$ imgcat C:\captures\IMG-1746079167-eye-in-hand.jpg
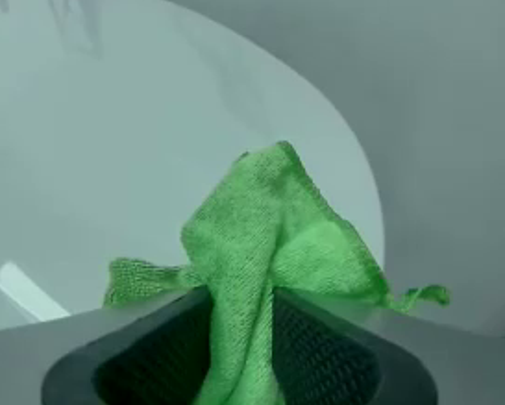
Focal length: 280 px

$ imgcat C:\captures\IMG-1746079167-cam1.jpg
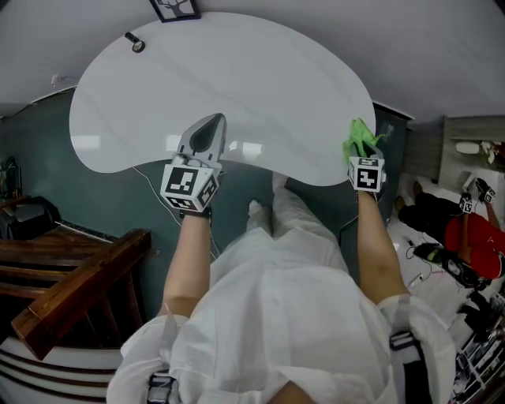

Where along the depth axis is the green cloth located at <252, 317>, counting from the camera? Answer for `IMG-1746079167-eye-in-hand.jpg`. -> 113mm.
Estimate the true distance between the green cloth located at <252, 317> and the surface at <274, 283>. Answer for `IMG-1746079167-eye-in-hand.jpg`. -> 16mm.
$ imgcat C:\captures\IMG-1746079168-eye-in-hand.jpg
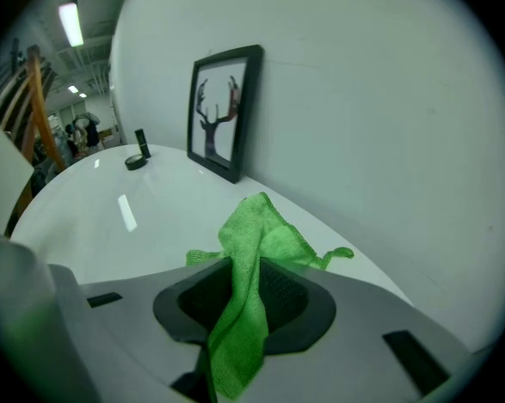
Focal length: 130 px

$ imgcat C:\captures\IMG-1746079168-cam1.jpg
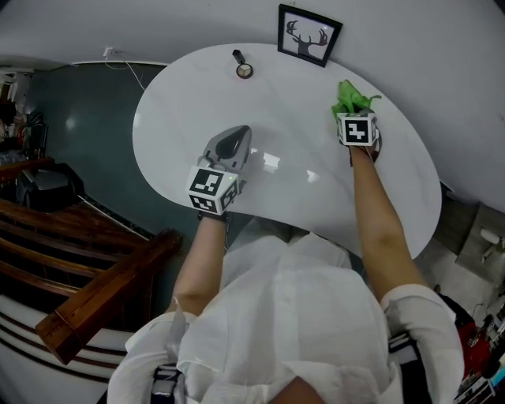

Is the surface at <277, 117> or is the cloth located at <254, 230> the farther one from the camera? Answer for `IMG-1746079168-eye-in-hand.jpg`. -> The surface at <277, 117>.
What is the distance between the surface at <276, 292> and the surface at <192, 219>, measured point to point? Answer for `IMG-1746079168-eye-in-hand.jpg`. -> 113mm.
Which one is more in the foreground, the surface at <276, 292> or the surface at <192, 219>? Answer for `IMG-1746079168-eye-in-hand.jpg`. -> The surface at <276, 292>.
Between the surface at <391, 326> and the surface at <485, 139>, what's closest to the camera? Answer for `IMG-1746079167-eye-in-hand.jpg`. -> The surface at <391, 326>.
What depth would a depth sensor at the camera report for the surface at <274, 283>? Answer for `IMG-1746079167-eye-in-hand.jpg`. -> 118mm.
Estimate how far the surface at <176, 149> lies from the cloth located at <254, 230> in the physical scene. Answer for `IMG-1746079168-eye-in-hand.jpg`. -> 277mm.
